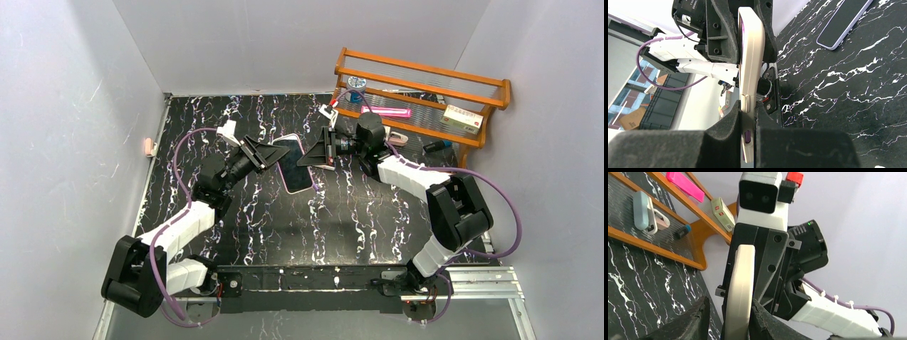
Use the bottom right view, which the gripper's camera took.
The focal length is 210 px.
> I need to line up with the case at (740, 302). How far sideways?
Should be 0.7 centimetres to the right.
